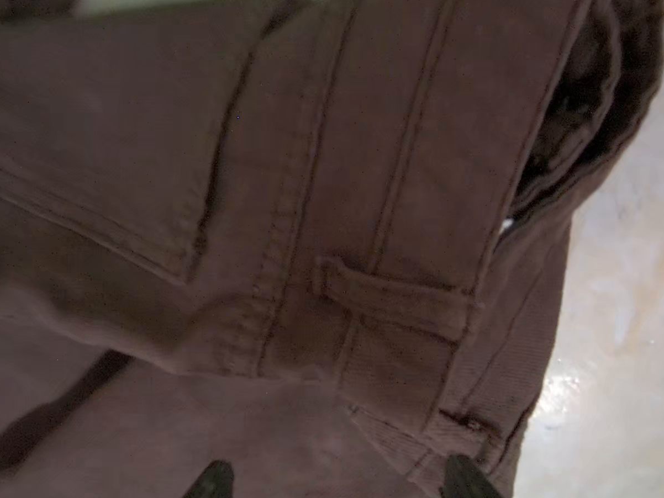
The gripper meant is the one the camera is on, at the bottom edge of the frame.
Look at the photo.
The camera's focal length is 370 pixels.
gap fingertips the brown fabric at pixel (194,187): 10 cm
